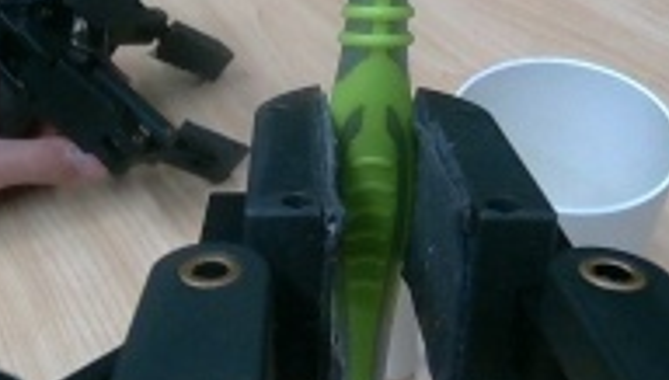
Question: What's the front-to-back distance from the spot at (179, 350) to the white mug at (580, 137), relative to the camera in mm? Roughly is fine.
Answer: 238 mm.

Question: Does the spot at (632, 224) or the spot at (235, 148) sit farther from the camera?
Answer: The spot at (235, 148).

Question: please estimate depth for the spot at (621, 284)
(in mm) Roughly is fine.
Answer: 72 mm.

Question: How far does the spot at (8, 346) sit from the spot at (621, 284) in mm? Roughly is fine.
Answer: 311 mm.

Question: how far is it the white mug at (580, 137) to the spot at (179, 350)
(in mm) Roughly is fine.
Answer: 263 mm.

Question: farther from camera: the spot at (8, 346) or the spot at (486, 256)?
Answer: The spot at (8, 346).

Question: How far do you reckon the spot at (632, 224) is from the spot at (486, 256) in mm? Roughly is fine.
Answer: 182 mm.

